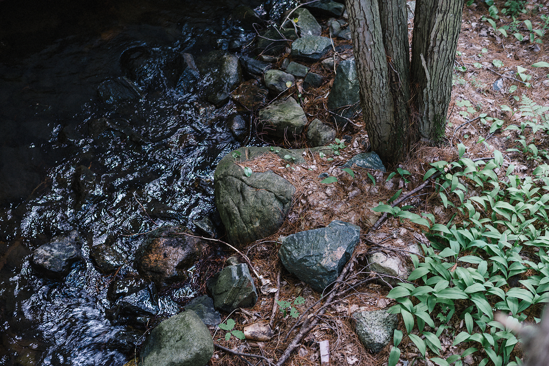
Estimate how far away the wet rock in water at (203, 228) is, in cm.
399.4
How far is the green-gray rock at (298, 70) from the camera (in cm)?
512.1
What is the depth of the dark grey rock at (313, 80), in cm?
488.3
